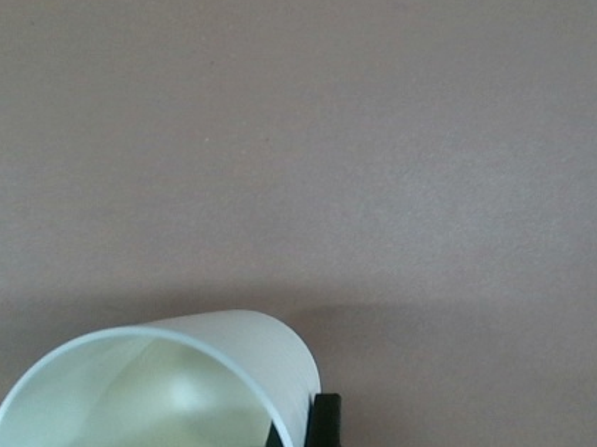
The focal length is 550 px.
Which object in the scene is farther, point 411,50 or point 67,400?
point 411,50

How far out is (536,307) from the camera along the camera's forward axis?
0.738 feet

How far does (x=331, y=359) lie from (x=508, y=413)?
0.077m

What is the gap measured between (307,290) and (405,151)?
73 millimetres

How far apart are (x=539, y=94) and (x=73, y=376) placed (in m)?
0.207

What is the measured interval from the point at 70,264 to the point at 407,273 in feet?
0.471

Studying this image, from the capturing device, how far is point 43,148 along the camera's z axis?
0.247m

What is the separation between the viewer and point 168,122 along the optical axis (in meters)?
0.243

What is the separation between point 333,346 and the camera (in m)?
0.231

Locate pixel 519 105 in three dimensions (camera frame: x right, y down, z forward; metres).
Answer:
(0.096, -0.051, 0.231)

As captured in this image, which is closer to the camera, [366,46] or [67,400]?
[67,400]

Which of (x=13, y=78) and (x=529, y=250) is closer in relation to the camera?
(x=529, y=250)

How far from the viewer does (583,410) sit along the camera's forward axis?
8.68 inches

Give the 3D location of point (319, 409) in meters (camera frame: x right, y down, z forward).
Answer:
(0.006, 0.051, 0.150)

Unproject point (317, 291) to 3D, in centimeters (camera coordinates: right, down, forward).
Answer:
(0.8, 2.9, 23.3)

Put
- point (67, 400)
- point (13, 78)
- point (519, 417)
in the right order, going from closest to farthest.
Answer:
point (67, 400), point (519, 417), point (13, 78)

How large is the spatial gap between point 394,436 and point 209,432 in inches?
3.03

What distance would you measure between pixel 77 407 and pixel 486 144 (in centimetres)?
18.2

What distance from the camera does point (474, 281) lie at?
0.747ft

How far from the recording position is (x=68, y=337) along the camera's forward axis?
24.1 centimetres

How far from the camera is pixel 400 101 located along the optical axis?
236 mm

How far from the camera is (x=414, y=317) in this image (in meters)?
0.229

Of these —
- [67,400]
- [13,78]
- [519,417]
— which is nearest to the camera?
[67,400]
